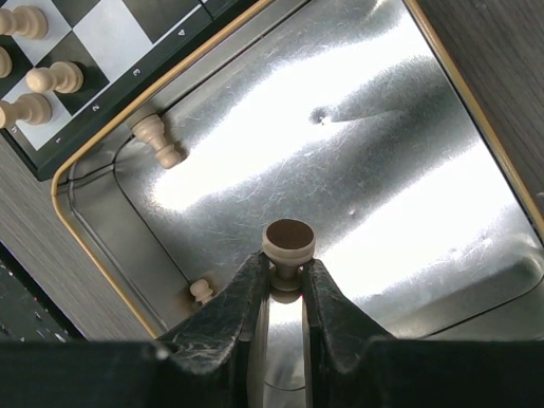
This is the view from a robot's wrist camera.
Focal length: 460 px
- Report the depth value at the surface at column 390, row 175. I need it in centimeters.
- The camera is 23.1 cm from the surface at column 390, row 175.
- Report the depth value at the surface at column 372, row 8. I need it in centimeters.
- The camera is 21.1 cm from the surface at column 372, row 8.
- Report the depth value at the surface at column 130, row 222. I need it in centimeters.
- The camera is 26.5 cm from the surface at column 130, row 222.
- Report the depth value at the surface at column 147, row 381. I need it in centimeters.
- The camera is 3.7 cm from the surface at column 147, row 381.
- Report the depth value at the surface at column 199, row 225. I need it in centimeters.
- The camera is 26.7 cm from the surface at column 199, row 225.
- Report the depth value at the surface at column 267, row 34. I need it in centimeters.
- The camera is 22.6 cm from the surface at column 267, row 34.
